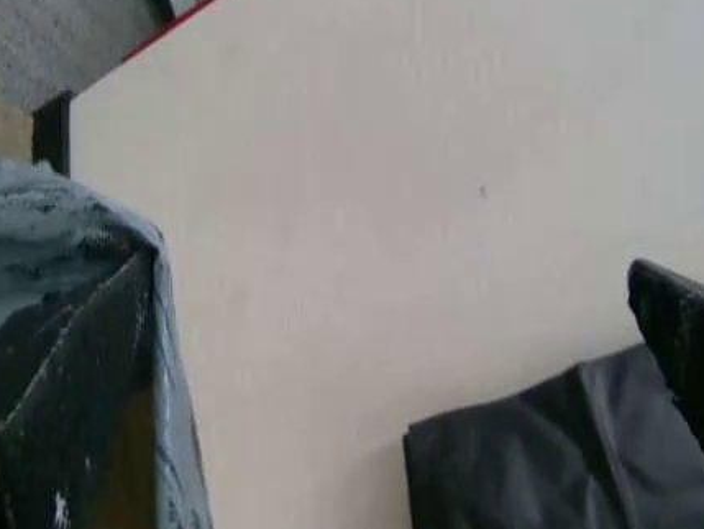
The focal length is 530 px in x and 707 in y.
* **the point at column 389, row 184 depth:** 46 centimeters
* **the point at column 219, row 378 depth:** 49 centimeters
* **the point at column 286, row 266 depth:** 48 centimeters
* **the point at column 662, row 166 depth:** 38 centimeters
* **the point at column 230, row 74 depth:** 56 centimeters
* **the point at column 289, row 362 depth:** 46 centimeters
